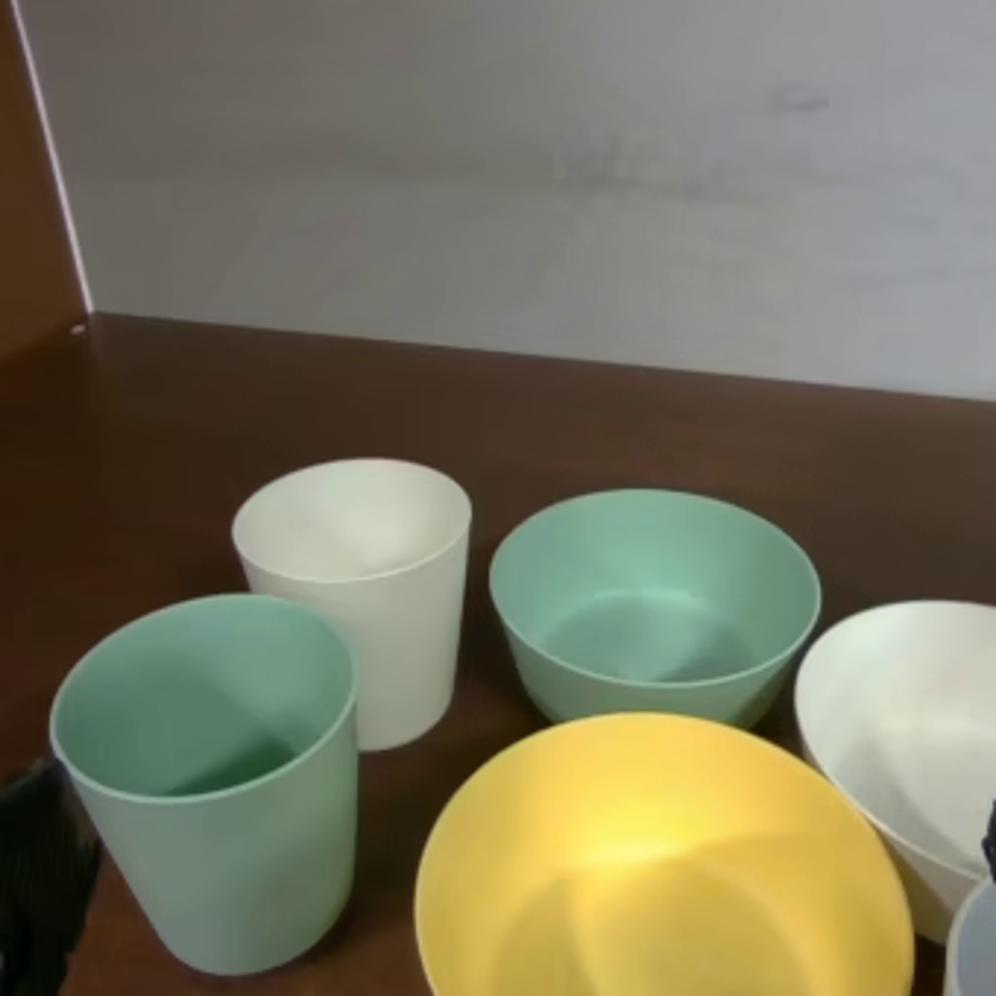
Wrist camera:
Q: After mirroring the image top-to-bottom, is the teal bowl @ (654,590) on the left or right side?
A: Right
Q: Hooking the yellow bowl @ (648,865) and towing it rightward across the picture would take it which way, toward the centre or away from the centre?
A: Away from the centre
